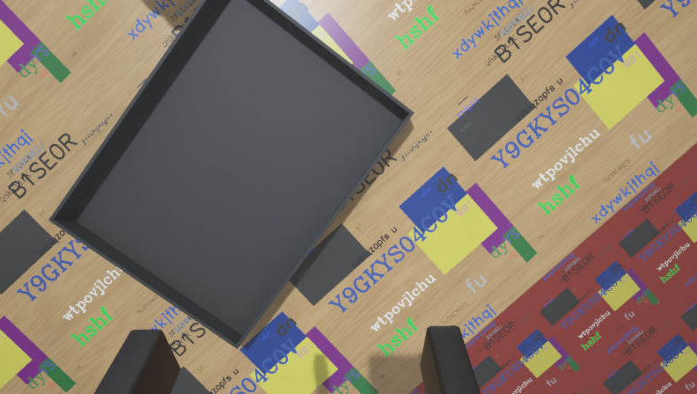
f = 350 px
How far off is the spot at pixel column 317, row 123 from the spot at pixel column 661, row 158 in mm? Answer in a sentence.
In the real scene, the spot at pixel column 661, row 158 and the spot at pixel column 317, row 123 are separated by 284 millimetres, point to point.
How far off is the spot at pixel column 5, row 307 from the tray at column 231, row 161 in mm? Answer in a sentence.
In the real scene, the tray at column 231, row 161 and the spot at pixel column 5, row 307 are separated by 220 millimetres, point to point.
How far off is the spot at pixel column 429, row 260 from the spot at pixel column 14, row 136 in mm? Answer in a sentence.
In the real scene, the spot at pixel column 14, row 136 and the spot at pixel column 429, row 260 are separated by 344 millimetres, point to point.
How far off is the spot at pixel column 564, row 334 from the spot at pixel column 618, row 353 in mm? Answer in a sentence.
In the real scene, the spot at pixel column 618, row 353 and the spot at pixel column 564, row 334 are separated by 176 millimetres, point to point.
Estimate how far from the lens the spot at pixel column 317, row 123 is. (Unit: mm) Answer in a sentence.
The camera sees the spot at pixel column 317, row 123 at a depth of 273 millimetres.
